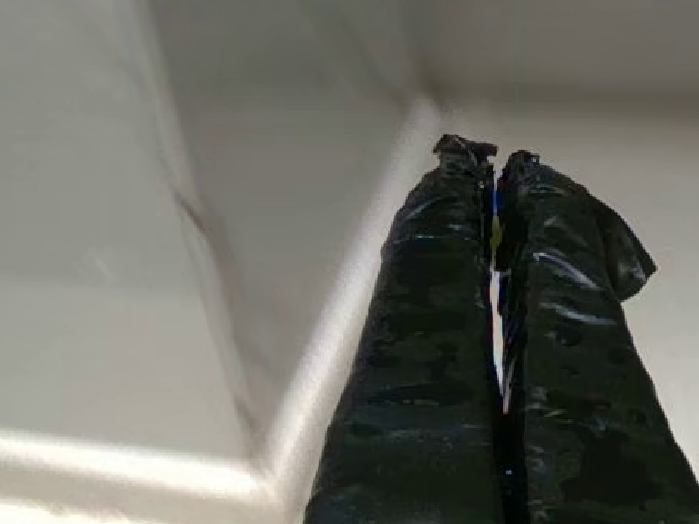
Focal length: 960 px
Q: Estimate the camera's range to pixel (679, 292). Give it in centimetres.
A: 60.3
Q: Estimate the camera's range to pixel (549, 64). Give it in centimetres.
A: 73.8
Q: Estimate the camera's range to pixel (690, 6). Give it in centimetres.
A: 68.3
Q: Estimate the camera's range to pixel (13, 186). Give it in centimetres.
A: 40.2
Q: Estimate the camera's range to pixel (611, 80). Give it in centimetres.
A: 73.5
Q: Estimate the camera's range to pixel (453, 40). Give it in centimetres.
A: 74.4
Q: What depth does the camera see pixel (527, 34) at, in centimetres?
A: 72.8
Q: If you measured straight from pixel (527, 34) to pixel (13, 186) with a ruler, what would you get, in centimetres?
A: 45.3
